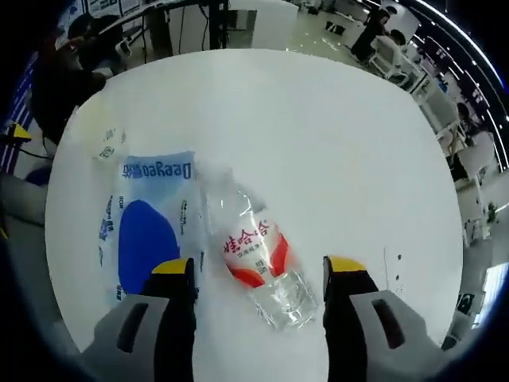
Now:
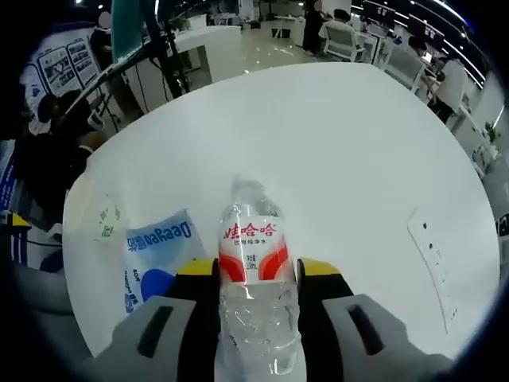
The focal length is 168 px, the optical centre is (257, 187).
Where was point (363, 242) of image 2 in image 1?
[341, 242]
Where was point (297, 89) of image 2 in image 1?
[332, 85]
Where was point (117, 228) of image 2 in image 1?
[118, 151]
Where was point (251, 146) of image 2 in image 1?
[272, 117]
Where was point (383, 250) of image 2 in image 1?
[355, 257]
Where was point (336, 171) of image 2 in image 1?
[339, 170]
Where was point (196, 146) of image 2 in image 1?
[220, 98]
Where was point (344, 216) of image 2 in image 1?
[333, 212]
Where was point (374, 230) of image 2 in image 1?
[354, 236]
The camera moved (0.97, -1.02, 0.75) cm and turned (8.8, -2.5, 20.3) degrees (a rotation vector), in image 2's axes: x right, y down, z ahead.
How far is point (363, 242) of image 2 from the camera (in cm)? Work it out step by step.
Match in image 1: (341, 242)
Lens distortion: too large to triangulate
Depth by eye ≈ 14.9 cm
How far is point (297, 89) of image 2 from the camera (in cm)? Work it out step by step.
Match in image 1: (332, 85)
Lens distortion: too large to triangulate
Depth by eye ≈ 29.5 cm
